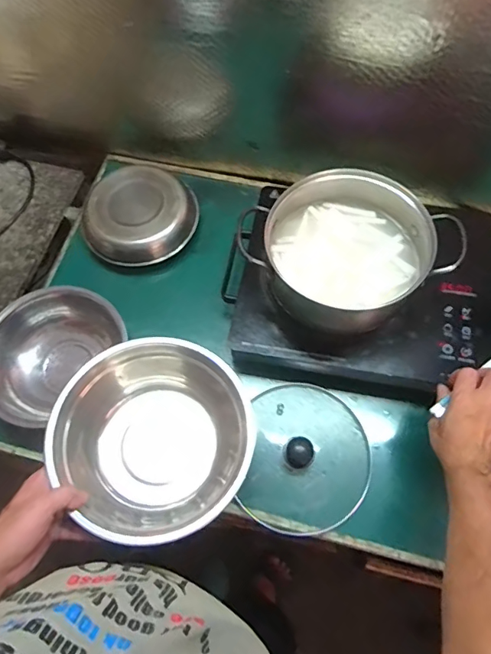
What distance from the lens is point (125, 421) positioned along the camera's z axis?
0.596 m

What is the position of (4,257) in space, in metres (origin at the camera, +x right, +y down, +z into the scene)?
(-0.451, -0.131, 0.859)

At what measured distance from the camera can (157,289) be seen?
845mm

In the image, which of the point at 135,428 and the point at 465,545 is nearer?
the point at 465,545

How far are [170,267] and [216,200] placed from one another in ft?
0.503

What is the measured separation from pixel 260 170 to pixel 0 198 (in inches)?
20.23

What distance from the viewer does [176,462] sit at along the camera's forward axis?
58.3cm

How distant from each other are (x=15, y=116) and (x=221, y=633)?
3.218ft

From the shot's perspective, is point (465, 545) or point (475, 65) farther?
point (475, 65)

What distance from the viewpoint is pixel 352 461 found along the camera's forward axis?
68.7 centimetres

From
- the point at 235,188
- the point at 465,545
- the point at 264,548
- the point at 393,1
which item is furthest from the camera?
the point at 264,548

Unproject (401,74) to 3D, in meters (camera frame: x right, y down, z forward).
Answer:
(0.216, -0.351, 0.638)

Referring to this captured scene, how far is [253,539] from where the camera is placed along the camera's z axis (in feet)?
3.819

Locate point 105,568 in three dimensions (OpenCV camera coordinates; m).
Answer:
(-0.136, 0.235, 0.446)

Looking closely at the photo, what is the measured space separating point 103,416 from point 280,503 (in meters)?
0.310

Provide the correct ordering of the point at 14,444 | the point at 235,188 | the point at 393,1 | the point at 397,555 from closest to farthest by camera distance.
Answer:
the point at 393,1 < the point at 397,555 < the point at 14,444 < the point at 235,188

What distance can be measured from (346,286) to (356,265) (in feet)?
0.114

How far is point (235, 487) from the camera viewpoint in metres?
0.498

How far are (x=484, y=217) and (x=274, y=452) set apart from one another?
0.528 m

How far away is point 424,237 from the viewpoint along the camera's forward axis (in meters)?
0.653

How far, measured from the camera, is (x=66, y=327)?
0.736 m

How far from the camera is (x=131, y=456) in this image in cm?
58.0
